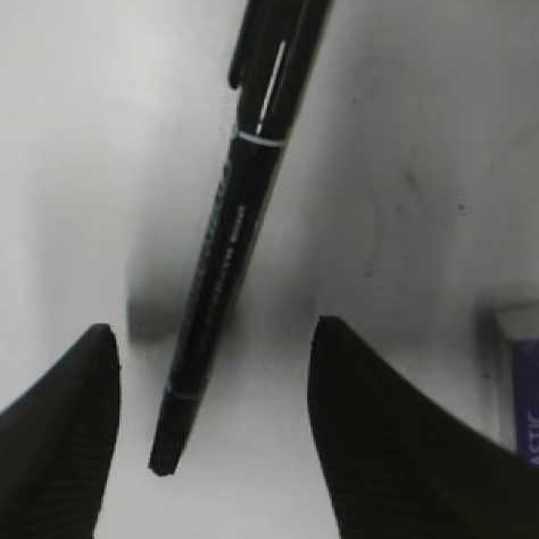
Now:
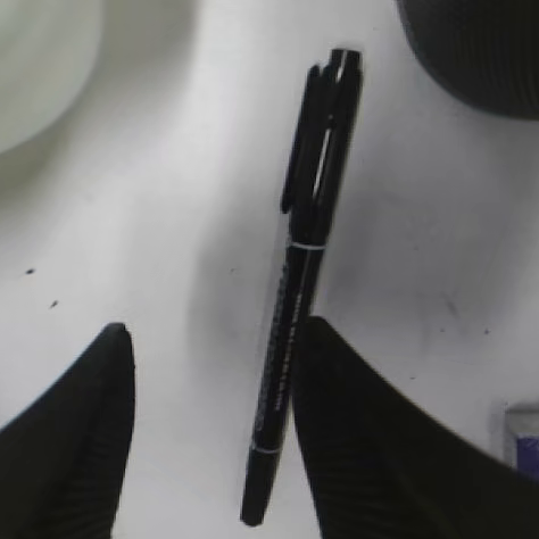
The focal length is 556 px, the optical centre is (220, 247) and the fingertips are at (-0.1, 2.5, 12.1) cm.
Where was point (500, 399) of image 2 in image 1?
[486, 294]
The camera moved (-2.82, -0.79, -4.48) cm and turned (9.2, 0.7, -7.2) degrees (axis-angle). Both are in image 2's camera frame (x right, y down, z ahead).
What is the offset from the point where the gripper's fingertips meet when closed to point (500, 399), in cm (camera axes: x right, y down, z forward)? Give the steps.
Match in image 1: (486, 294)
Lens distortion: small
Without the rotation = (486, 294) rotated by (-9.2, -0.7, 7.2) degrees = (472, 419)
Shift in x = 472 − 500 = -28 px
Pixels from centre = 472 − 220 = 252 px
Depth = (focal length × move right − pixels from centre × move ahead) / shift = (556 × (-2.82) − 252 × (-4.48)) / (-28) = (-1567.92 − (-1128.96)) / (-28) = -438.96 / (-28) = 15.7 cm
Right of the camera = (x − centre x) × depth / focal length = (500 − 220) × 15.7 / 556 = 7.9 cm
Down from the camera = (y − centre y) × depth / focal length = (399 − 247) × 15.7 / 556 = 4.3 cm
From the fingertips = (right, down, depth) − fingertips = (7.9, 4.3, 15.7) − (-0.1, 2.5, 12.1) = (8.0, 1.8, 3.6) cm
Between the fingers? no
